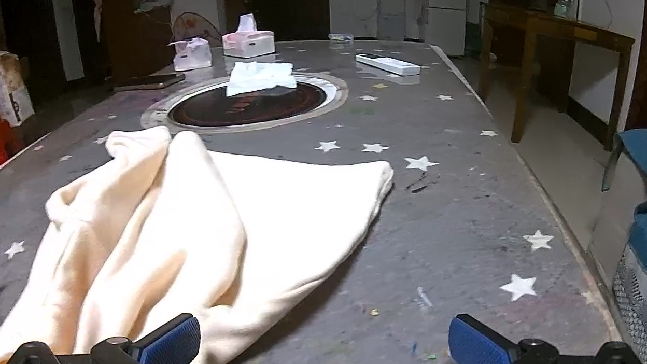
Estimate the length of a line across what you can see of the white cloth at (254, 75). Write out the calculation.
Physical size ≈ 11.3 cm
Edge pixels: (229, 79), (292, 71)
Size in pixels = √((292 − 229)² + (79 − 71)²) = 64 px
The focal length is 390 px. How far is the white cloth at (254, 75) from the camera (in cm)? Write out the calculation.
Distance = focal length × physical size ÷ size in pixels = 390 × 11.3 ÷ 64 = 68.9 cm
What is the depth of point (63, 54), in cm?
376.2
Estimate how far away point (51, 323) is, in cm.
13.8
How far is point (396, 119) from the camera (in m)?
0.448
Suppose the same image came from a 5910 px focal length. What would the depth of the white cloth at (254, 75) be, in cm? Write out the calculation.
Distance = focal length × physical size ÷ size in pixels = 5910 × 11.3 ÷ 64 = 1043.5 cm
